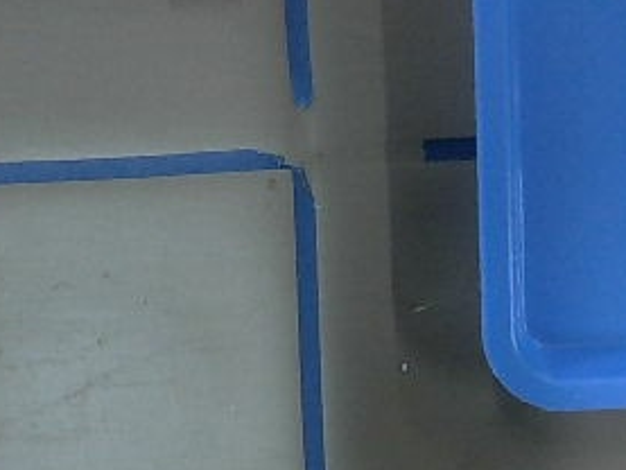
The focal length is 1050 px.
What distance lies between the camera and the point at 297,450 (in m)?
0.51

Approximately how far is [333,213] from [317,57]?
0.07m

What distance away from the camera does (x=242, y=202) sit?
0.49 meters

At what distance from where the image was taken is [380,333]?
19.78 inches

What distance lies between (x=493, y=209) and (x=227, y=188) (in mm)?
123

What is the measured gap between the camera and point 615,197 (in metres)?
0.50

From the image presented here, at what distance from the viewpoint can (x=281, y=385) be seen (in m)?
0.50

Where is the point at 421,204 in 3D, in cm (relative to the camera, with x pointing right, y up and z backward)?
(5.0, 1.4, -49.7)

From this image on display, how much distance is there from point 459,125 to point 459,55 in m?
0.03

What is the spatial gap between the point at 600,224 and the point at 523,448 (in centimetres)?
11.3

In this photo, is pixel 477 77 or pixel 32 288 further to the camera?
pixel 32 288

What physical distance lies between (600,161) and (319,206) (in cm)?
13.0

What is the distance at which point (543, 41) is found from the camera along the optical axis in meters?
0.49

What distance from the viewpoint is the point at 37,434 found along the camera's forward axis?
0.50 meters

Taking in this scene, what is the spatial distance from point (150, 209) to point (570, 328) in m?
0.21

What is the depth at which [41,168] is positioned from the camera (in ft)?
1.61

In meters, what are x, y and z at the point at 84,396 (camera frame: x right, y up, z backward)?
(-0.112, -0.079, -0.502)

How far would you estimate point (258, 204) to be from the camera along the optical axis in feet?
1.62

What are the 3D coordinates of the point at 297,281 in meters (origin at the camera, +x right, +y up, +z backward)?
(-0.008, -0.022, -0.499)

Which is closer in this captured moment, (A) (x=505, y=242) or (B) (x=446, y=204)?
(A) (x=505, y=242)
